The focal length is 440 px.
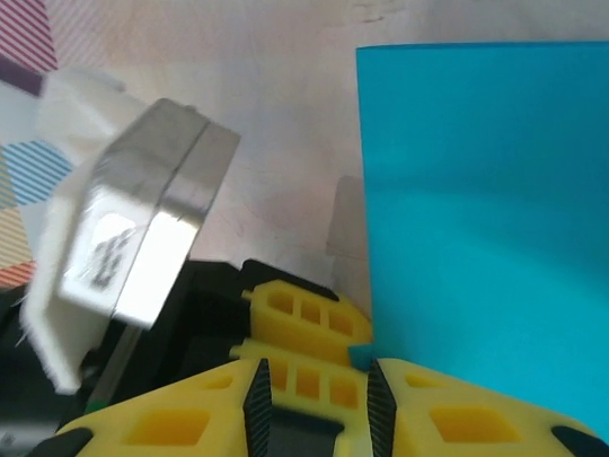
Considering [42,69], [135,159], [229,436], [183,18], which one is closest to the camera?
[229,436]

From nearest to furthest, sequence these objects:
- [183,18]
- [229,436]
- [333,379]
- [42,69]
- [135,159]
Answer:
[229,436] → [135,159] → [333,379] → [183,18] → [42,69]

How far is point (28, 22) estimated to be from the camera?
537 millimetres

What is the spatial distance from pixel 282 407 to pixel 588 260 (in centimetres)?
8.5

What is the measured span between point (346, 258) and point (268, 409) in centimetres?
8.4

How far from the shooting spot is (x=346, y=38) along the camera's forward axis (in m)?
0.141

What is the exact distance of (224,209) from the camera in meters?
0.250

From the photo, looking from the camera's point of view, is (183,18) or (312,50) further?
(183,18)

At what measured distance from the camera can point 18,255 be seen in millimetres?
633

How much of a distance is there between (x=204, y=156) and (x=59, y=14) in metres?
0.463

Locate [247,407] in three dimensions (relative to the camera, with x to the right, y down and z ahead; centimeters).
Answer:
(-0.9, 3.0, 7.5)

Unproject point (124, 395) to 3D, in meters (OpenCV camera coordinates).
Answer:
(-0.046, 0.043, 0.115)

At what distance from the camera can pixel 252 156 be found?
0.209 metres

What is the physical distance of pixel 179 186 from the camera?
89 mm

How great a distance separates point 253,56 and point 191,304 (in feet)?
0.351

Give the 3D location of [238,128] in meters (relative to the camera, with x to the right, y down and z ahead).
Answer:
(-0.032, -0.049, 0.213)

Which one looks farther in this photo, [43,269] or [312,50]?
[312,50]

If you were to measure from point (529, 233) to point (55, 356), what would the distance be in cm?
11.7

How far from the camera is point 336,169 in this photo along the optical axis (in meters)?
0.163

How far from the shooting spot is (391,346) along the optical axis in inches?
5.72

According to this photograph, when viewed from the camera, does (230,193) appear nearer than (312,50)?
No

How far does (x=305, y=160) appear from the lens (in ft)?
0.579

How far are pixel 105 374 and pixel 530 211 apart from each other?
0.115 metres
